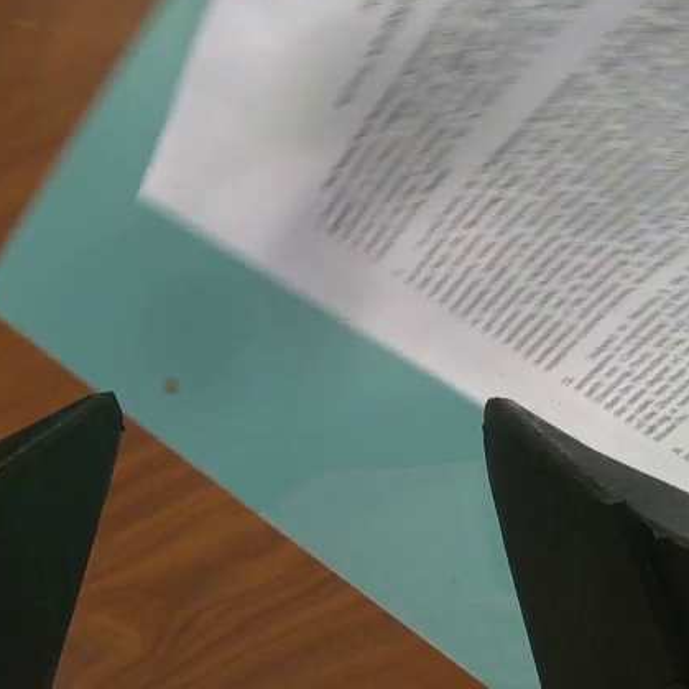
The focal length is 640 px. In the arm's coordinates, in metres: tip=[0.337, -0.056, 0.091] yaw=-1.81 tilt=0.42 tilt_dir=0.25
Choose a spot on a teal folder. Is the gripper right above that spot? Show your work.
Teal folder: at (351, 449)
Spot straight below the gripper: (355, 269)
Gap right in the picture ≈ 0.000 m
Gap up in the picture ≈ -0.079 m
Picture right, in the arm's axes = (cos(yaw), sin(yaw)) = (cos(-1.81), sin(-1.81)) = (-0.237, -0.972)
Picture up, in the arm's axes = (-sin(yaw), cos(yaw)) = (0.972, -0.237)
Move = gap right × picture right + gap up × picture up = 0.000 × (-0.237, -0.972) + (-0.079) × (0.972, -0.237) = (-0.077, 0.019) m
Target = tip + move = (0.337, -0.056) + (-0.077, 0.019) = (0.260, -0.037) m
Length of the move = √((-0.077)² + 0.019²) = 0.079 m
Lined up (within 0.02 m)? 0.079 ≥ 0.02, so no
